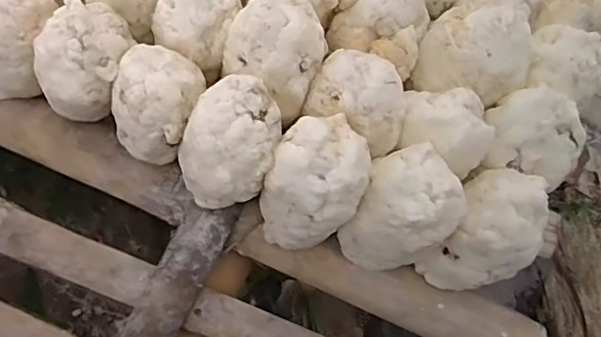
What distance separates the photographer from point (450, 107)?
35.5 cm

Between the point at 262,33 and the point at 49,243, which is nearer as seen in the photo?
the point at 262,33

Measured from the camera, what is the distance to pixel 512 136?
1.207 feet

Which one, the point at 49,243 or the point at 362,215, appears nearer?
the point at 362,215

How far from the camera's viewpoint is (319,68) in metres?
0.367

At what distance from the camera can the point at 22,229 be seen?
39.6 cm

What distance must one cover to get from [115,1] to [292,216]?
0.193 meters

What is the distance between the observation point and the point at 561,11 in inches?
16.05

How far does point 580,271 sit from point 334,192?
3.520 ft

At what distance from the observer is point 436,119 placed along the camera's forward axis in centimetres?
35.0

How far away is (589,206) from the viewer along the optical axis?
1220 mm

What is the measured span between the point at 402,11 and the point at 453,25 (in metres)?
0.036

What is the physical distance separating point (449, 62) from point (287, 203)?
0.492 feet

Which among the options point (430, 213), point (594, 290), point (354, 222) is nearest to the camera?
point (430, 213)

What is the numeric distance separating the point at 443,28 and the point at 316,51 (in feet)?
0.305

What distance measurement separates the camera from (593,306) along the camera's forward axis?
117.1 cm

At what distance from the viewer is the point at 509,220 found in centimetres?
35.0

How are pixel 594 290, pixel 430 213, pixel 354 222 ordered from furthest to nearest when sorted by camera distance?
pixel 594 290
pixel 354 222
pixel 430 213

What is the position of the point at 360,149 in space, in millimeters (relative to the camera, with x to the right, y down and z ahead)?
(37, -12, 333)

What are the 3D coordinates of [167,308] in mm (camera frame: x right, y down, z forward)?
(-93, 99, 379)

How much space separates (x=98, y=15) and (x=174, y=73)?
2.56 inches

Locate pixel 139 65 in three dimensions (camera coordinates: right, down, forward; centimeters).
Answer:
(-10.5, -6.7, 35.4)

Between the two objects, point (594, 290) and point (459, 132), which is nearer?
point (459, 132)
